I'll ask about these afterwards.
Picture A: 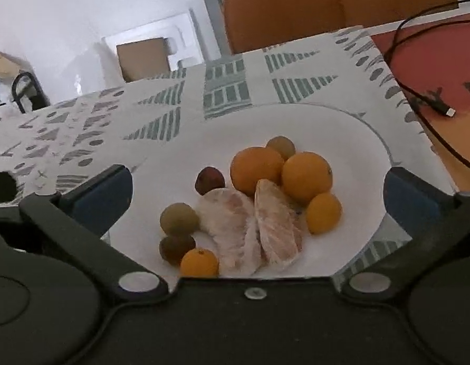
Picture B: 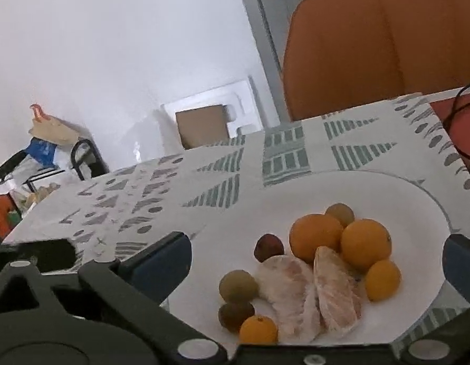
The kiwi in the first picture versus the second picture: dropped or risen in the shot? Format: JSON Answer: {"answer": "risen"}
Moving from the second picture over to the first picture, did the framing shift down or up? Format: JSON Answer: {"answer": "down"}
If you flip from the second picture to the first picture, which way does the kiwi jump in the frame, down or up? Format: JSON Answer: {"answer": "up"}
